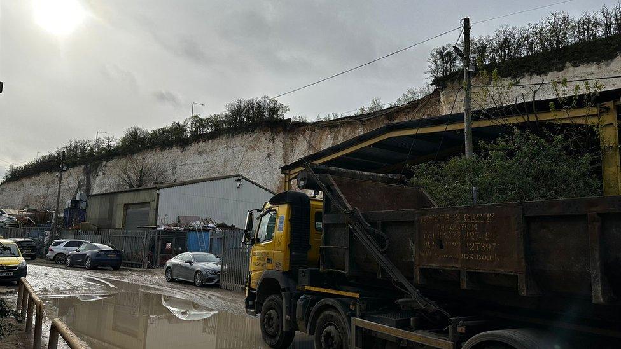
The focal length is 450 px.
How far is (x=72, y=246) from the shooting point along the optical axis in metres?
28.3

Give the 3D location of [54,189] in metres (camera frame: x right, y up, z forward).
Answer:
(-41.88, -2.39, 73.06)

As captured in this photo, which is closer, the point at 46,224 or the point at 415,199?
the point at 415,199

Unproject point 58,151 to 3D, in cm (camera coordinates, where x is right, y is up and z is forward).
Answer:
(-4404, 401, 7819)

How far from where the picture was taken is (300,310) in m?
7.46

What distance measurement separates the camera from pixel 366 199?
24.0ft

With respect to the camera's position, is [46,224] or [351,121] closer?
[351,121]

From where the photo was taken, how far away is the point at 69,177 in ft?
231

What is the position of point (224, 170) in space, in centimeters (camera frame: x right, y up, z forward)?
(-937, 42, 4891)

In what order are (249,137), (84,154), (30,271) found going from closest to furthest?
1. (30,271)
2. (249,137)
3. (84,154)

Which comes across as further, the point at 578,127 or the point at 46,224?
the point at 46,224

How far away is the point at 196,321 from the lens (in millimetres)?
10516

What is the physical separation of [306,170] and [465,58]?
9734 mm

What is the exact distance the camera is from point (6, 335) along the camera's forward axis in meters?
7.79

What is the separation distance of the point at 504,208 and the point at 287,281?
4.50m

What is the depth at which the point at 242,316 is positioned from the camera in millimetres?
11547

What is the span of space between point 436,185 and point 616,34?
19.2 metres

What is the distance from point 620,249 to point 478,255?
1320mm

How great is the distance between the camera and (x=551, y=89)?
1018 inches

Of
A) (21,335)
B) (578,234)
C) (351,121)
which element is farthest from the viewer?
(351,121)

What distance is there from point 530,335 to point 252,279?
5826 millimetres

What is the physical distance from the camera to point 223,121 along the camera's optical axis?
52.9 meters

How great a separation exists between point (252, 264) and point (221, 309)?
13.0 ft
